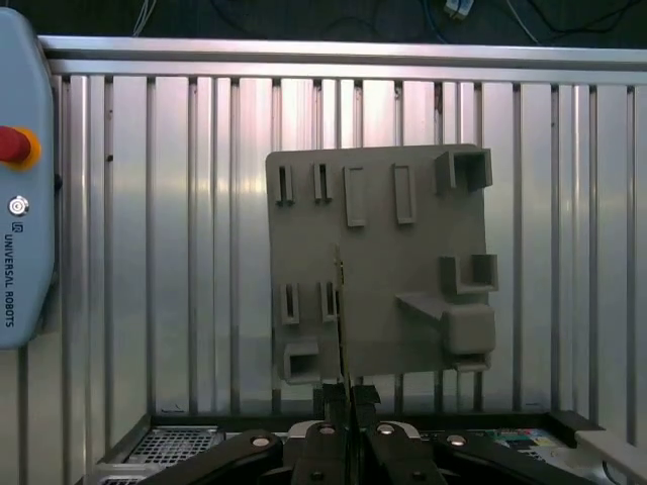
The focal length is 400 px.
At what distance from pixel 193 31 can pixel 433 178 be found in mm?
1125

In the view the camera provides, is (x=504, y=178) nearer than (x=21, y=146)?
No

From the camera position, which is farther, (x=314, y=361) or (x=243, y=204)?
(x=243, y=204)

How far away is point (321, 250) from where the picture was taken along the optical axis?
1.243 feet

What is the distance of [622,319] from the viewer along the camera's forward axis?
39.9 centimetres

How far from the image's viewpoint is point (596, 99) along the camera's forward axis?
40.0cm

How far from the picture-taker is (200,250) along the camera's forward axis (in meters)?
0.382

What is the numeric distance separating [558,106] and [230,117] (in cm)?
32.7

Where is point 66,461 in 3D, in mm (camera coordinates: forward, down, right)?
(376, 202, -243)

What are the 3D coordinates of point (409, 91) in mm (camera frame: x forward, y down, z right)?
(391, -154, 86)

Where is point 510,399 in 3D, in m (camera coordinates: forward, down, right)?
(0.392, 0.149, 0.186)

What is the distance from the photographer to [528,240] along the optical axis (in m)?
0.395

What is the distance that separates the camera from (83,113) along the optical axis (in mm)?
378

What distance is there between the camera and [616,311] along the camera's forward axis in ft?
1.307

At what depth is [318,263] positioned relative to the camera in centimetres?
37.9

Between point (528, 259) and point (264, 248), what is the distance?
0.260 meters

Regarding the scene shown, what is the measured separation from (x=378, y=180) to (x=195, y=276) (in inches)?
7.75

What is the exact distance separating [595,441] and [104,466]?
0.370 m

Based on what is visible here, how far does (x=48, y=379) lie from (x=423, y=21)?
132.8 cm

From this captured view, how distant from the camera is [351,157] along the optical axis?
14.98 inches
